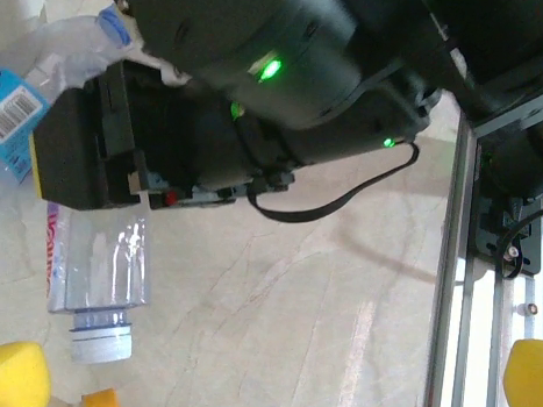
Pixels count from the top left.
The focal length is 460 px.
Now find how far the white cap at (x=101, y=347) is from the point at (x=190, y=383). Best guess: 8.4 centimetres.
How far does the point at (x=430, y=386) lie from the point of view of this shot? Around 35.1 centimetres.
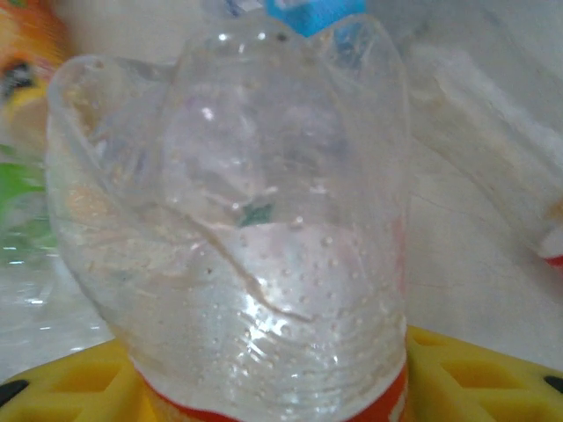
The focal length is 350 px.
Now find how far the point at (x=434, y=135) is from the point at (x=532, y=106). Best guess: 5.0 centimetres.
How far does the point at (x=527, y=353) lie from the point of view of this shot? Around 17.7 centimetres.
